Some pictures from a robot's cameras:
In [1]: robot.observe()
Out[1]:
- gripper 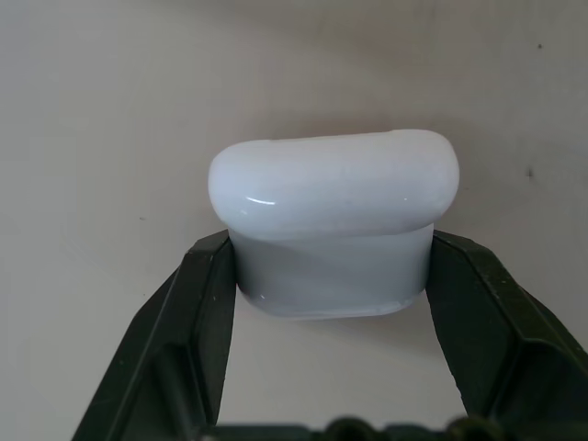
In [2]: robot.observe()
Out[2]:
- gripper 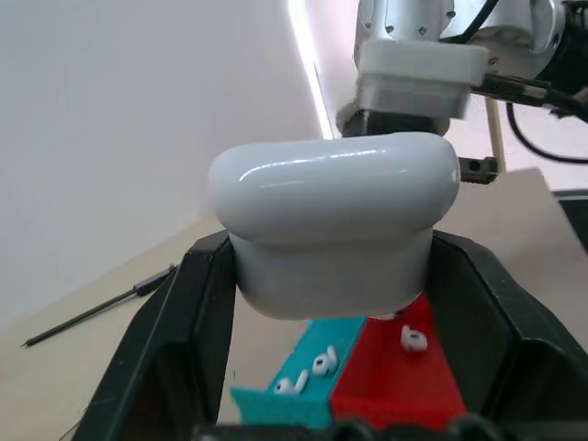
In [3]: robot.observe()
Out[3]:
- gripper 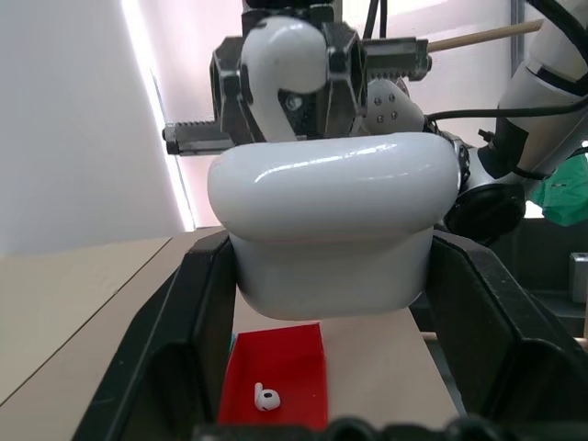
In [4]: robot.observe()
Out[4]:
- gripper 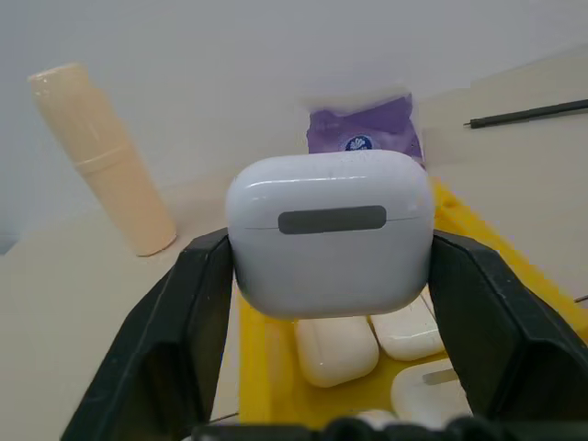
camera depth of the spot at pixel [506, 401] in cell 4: 6.6 cm.
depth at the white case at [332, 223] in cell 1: 7.5 cm.
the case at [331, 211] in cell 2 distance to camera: 7.4 cm.
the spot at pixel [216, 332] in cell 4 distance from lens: 7.7 cm.
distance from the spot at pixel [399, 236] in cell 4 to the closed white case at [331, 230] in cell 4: 1.6 cm.
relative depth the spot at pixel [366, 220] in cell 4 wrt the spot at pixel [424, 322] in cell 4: -9.4 cm.
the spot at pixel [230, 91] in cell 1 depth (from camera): 8.6 cm.
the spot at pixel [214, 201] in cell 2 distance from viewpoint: 7.7 cm.
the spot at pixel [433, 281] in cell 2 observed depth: 9.3 cm.
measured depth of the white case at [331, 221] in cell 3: 7.4 cm.
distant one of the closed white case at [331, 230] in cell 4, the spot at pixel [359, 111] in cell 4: The spot at pixel [359, 111] in cell 4.
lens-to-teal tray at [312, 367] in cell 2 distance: 28.1 cm.
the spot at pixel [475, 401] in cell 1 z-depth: 7.1 cm.
